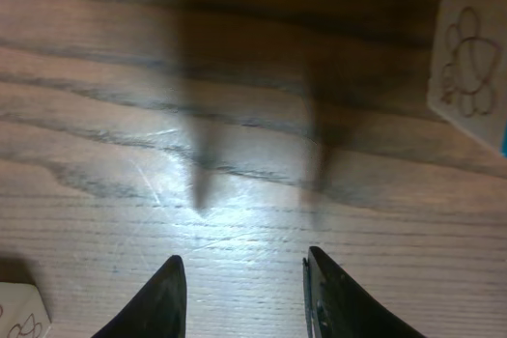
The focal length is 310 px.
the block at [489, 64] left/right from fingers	right: 5 centimetres
